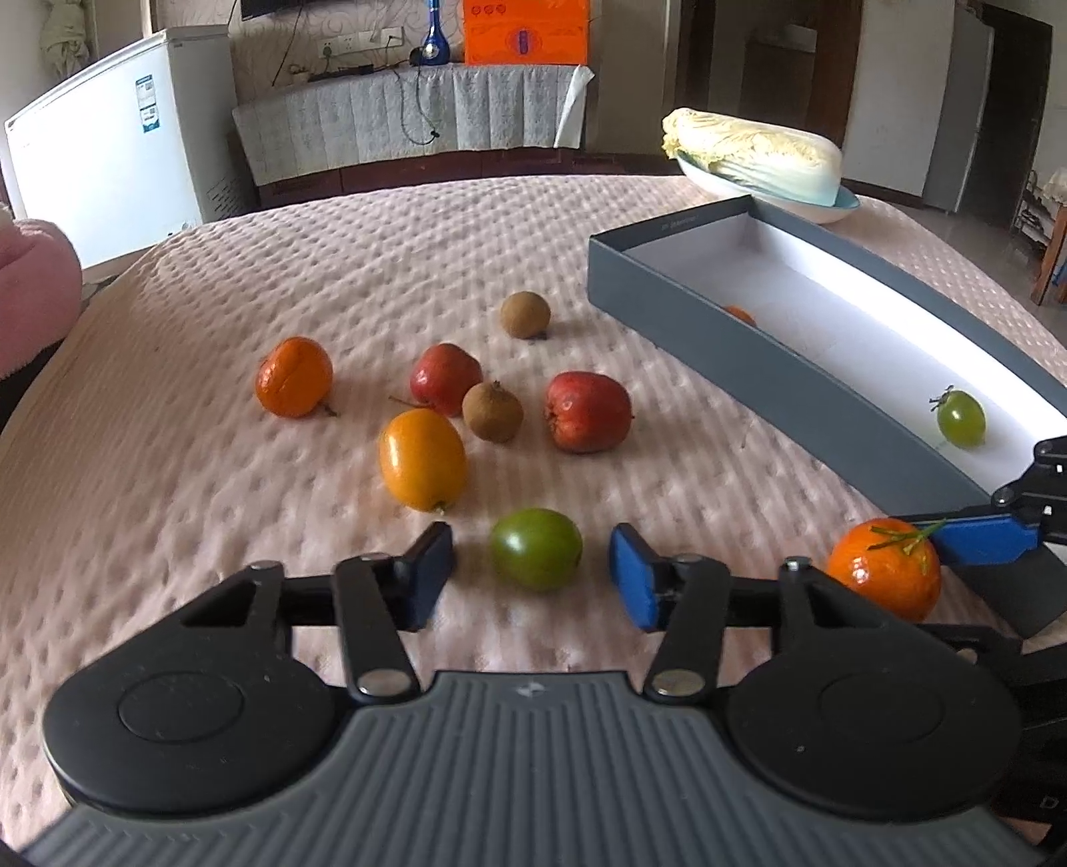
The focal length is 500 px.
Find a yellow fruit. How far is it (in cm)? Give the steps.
Location: (422, 459)
Edges: (407, 410), (438, 511)
Size in pixels = √((438 - 407)² + (511 - 410)²) = 106 px
Real size ≈ 3.8 cm
Distance = focal length × real size / size in pixels = 500 × 3.8 / 106 = 17.9 cm
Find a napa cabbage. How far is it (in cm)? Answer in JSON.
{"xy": [754, 157], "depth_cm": 40.8}
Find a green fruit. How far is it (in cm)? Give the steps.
Location: (535, 549)
Edges: (489, 541), (581, 557)
Size in pixels = √((581 - 489)² + (557 - 541)²) = 93 px
Real size ≈ 3.0 cm
Distance = focal length × real size / size in pixels = 500 × 3.0 / 93 = 16.1 cm
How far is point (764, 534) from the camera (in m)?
0.172
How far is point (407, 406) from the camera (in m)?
0.223
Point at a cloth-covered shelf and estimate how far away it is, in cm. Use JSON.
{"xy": [414, 114], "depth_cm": 139.8}
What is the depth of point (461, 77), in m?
1.328
